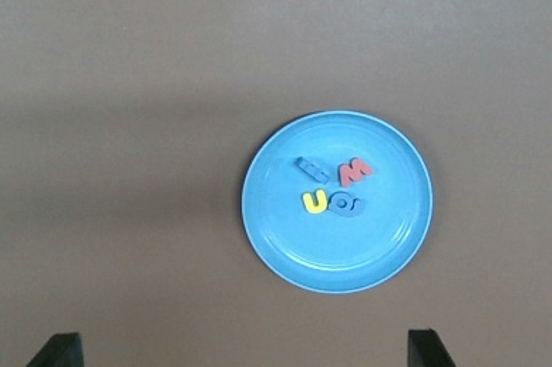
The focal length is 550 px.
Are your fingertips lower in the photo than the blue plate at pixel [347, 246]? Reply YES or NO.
YES

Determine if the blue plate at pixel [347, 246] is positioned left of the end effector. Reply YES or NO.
NO

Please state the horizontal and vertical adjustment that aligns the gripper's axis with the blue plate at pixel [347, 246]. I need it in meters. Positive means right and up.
(0.085, -0.107)

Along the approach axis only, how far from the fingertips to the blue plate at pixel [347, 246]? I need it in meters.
0.424

